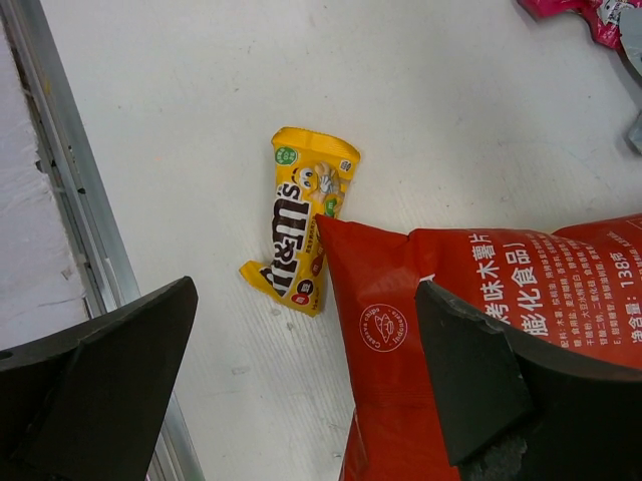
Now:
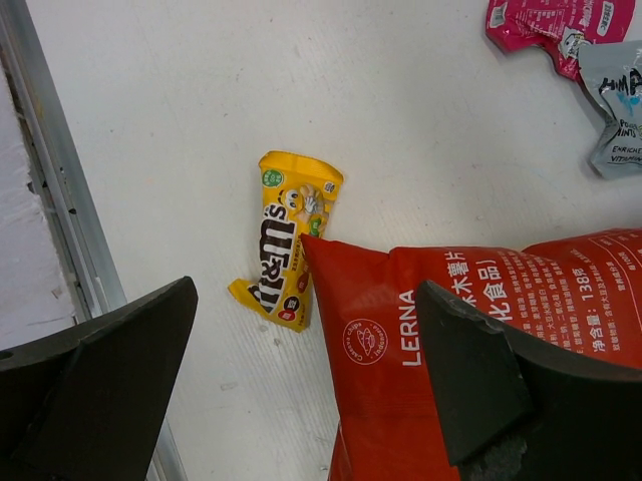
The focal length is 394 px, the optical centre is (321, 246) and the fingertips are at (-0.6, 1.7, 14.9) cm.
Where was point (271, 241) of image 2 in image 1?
[284, 222]
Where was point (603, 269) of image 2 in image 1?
out of view
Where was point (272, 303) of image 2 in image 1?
[285, 286]
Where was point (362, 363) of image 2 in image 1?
[380, 350]
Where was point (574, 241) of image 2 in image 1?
[611, 223]
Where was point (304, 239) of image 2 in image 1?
[319, 220]
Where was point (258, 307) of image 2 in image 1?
[270, 290]
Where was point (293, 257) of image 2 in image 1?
[307, 238]
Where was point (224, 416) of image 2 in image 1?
[235, 400]
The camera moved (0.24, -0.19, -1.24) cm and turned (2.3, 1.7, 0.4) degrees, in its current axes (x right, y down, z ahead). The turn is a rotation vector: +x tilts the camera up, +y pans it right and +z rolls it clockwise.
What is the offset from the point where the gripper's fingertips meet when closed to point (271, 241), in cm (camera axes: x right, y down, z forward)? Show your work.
Same point in image 1: (284, 222)
Lens distortion: small
Corrected for the turn = (284, 222) rotated by (-2.3, -1.7, -0.4) degrees = (272, 238)
Parallax in y = 238 - 241 = -3 px, too small to triangulate
Depth by eye ≈ 27.3 cm
Right of the camera = (x - centre x) × depth / focal length = (271 - 321) × 27.3 / 394 = -3.5 cm
Down from the camera = (y - centre y) × depth / focal length = (241 - 246) × 27.3 / 394 = -0.3 cm
Offset = (right, down, depth) - fingertips = (-3.5, -0.3, 27.3) - (-0.6, 1.7, 14.9) = (-2.9, -2.0, 12.4) cm
Between the fingers? no
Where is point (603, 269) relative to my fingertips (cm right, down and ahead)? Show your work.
Same point in image 1: out of view, so can't triangulate
Depth by eye ≈ 20.2 cm
Right of the camera ≈ 14.7 cm
Down from the camera ≈ 1.2 cm
Offset = (right, down, depth) - fingertips = (14.7, 1.2, 20.2) - (-0.6, 1.7, 14.9) = (15.3, -0.5, 5.3) cm
Between the fingers? no
